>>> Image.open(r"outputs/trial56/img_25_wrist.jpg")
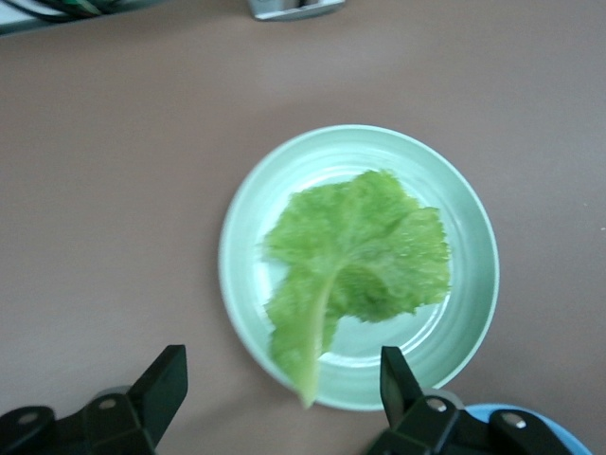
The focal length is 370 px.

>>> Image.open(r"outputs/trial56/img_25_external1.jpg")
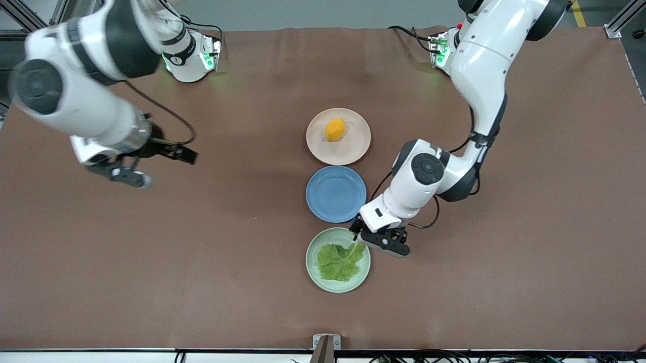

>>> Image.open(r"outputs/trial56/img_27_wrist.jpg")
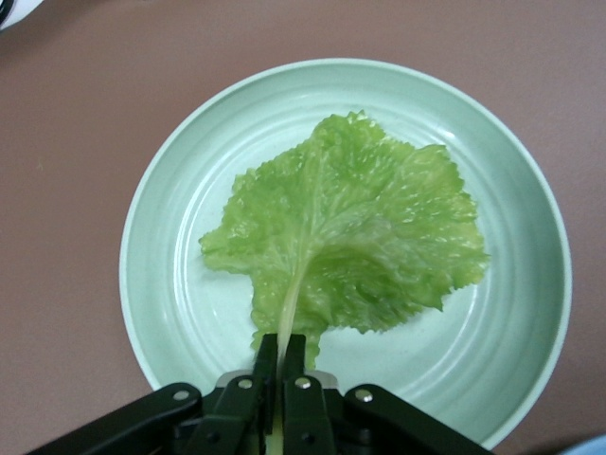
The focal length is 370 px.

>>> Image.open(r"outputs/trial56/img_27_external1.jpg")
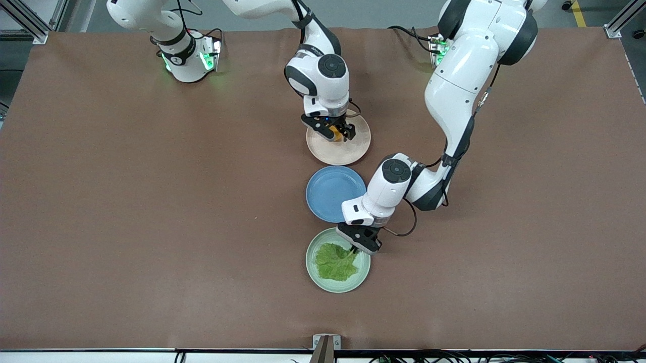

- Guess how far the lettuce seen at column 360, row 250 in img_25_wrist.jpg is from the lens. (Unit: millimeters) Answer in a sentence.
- I'd estimate 258 mm.
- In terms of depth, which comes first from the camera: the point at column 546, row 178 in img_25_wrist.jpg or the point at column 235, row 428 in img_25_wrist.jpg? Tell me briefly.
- Closer: the point at column 235, row 428 in img_25_wrist.jpg
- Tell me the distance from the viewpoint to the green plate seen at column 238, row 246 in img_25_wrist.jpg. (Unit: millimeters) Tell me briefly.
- Depth: 252 mm.
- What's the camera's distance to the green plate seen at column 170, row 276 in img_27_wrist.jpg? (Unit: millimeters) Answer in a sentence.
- It's 175 mm away.
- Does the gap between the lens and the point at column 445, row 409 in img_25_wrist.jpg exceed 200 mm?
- no
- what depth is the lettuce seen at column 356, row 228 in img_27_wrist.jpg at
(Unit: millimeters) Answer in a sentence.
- The lettuce seen at column 356, row 228 in img_27_wrist.jpg sits about 164 mm away.
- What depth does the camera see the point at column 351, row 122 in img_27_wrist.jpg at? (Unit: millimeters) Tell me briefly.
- Approximately 183 mm.
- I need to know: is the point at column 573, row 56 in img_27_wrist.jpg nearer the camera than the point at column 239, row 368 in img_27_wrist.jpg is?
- no
